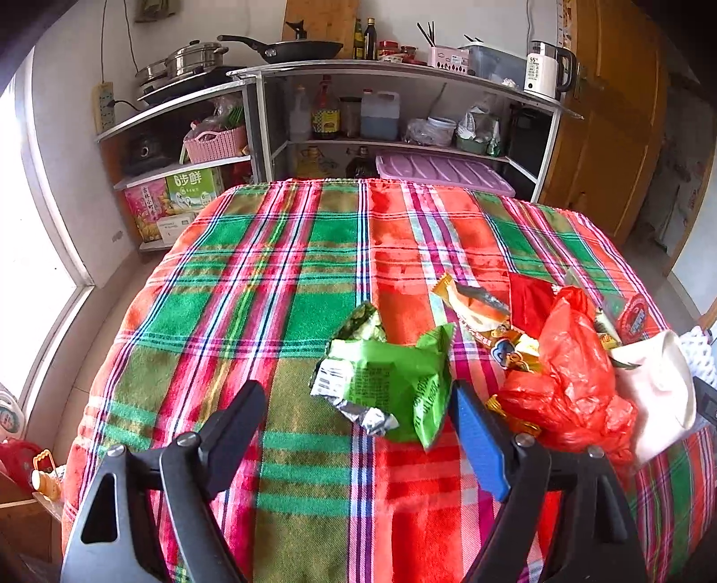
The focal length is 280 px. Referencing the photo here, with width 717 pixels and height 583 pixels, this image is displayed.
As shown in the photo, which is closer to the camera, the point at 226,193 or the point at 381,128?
the point at 226,193

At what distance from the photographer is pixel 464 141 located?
94.3cm

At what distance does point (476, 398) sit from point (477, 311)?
6.8 centimetres

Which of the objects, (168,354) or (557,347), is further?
(168,354)

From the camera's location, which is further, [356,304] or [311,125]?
[311,125]

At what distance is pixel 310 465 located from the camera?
11.1 cm

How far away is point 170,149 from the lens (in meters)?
0.76

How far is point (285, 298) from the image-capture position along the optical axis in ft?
0.61

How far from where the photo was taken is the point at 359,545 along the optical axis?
0.09 meters

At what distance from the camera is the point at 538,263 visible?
0.23 m

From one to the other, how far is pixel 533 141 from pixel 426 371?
125.0 cm

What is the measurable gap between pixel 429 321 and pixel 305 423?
99 mm

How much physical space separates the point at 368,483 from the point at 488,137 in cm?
128.2

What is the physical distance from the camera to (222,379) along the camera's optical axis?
0.461 feet

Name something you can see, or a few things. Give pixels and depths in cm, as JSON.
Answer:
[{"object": "green wrapper", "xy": [390, 380], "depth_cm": 10.5}, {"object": "desk", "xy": [223, 314], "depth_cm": 17.4}, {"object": "red bag", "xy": [569, 380], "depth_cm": 9.1}]

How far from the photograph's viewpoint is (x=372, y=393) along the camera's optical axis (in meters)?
0.10

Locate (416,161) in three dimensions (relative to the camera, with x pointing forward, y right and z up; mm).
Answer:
(982, 251, 592)

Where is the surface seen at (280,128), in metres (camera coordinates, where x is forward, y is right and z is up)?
(0.872, -0.283, 0.691)
